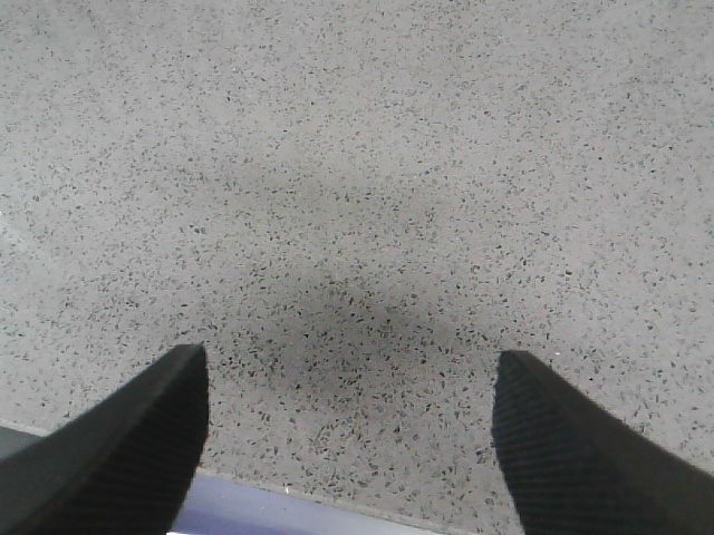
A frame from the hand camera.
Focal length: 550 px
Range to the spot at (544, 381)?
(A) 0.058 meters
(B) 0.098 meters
(B) 0.098 meters
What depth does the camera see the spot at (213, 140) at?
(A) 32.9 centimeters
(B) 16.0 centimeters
(A) 32.9 centimeters
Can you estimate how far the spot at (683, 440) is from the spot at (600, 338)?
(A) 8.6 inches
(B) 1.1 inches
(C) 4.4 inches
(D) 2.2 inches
(D) 2.2 inches
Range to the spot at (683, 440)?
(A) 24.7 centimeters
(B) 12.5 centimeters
(A) 24.7 centimeters
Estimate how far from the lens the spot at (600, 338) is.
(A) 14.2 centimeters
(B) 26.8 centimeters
(B) 26.8 centimeters
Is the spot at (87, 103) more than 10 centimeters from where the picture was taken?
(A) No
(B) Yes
(B) Yes
